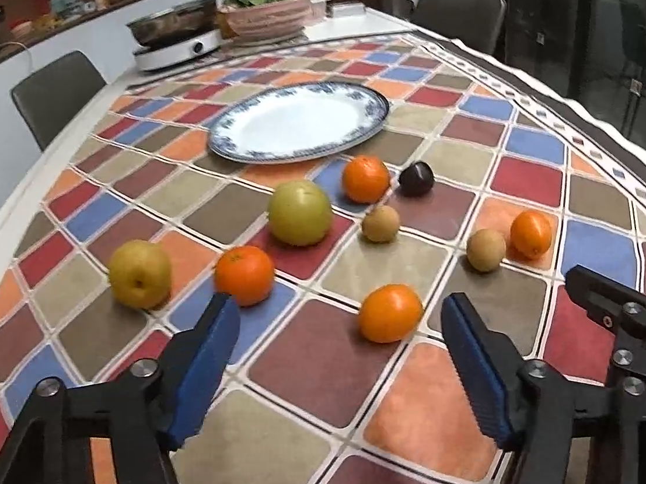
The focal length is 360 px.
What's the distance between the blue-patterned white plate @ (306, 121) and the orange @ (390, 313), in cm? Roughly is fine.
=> Around 30 centimetres, point to point.
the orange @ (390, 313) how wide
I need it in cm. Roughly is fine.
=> 4 centimetres, roughly.
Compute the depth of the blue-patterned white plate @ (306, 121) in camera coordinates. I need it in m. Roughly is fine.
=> I'd say 0.43 metres.
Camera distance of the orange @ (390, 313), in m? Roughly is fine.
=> It's 0.18 metres away.
